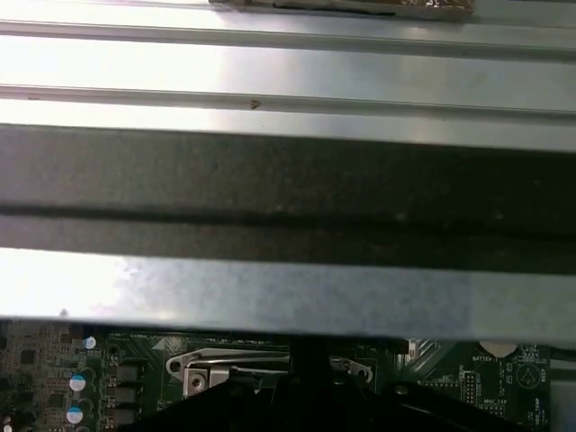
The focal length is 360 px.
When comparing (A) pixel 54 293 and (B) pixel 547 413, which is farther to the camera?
(B) pixel 547 413

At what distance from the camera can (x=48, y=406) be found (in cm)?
17.6

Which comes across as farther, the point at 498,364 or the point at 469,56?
the point at 469,56

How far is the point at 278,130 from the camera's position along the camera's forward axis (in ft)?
0.701

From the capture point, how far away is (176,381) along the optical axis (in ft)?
0.580

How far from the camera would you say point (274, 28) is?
215mm

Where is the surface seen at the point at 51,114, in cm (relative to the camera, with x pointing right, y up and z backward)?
(-14.0, 6.3, -21.1)

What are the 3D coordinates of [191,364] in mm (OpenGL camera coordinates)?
(-47, -71, -175)

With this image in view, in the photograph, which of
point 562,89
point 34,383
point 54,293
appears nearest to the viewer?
point 54,293

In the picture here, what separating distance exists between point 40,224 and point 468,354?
0.191m

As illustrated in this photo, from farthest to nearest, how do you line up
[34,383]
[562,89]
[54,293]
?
[562,89], [34,383], [54,293]

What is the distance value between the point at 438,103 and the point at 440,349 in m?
0.140

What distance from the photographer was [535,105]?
210 mm

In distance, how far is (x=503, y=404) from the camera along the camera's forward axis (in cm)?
17.9

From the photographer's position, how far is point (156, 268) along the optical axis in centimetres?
8.8

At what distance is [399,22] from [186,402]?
229mm

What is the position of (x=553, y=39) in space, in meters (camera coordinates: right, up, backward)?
(0.161, 0.109, -0.213)

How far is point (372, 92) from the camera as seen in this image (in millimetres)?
213

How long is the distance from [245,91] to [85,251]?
15.3cm

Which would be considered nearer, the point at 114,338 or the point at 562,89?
the point at 114,338

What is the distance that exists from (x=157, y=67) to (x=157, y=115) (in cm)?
3.0

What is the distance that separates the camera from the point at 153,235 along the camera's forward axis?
0.292 feet

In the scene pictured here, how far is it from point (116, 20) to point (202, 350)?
0.200 m
